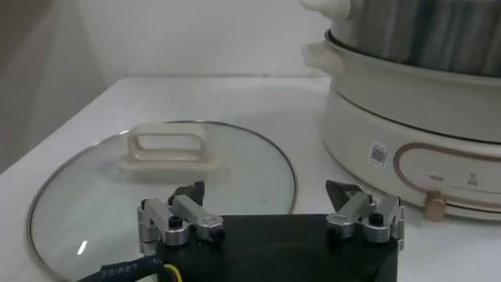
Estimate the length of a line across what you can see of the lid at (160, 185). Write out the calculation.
Actual size ≈ 28.8 cm
Endpoints: (26, 229), (279, 148)
Size in pixels = √((279 − 26)² + (229 − 148)²) = 266 px
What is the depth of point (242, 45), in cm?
65.7
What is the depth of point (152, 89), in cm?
61.4
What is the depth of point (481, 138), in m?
0.254
